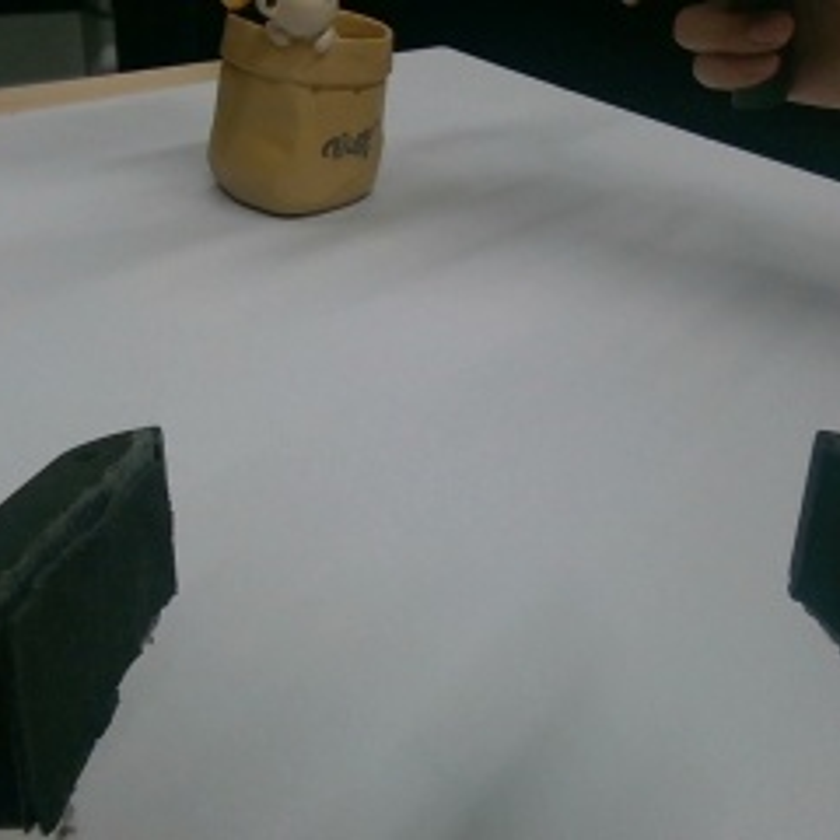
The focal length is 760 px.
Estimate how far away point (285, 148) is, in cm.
33.4
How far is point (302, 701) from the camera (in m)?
0.168
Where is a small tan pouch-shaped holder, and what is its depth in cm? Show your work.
Location: (299, 99)
Endpoints: (217, 104), (378, 119)
Size in pixels = √((378 - 217)² + (119 - 104)²) = 162 px
Actual size ≈ 7.2 cm
Distance from the camera = focal length · actual size / size in pixels = 760 · 7.2 / 162 = 33.8 cm
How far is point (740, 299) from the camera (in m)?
0.365
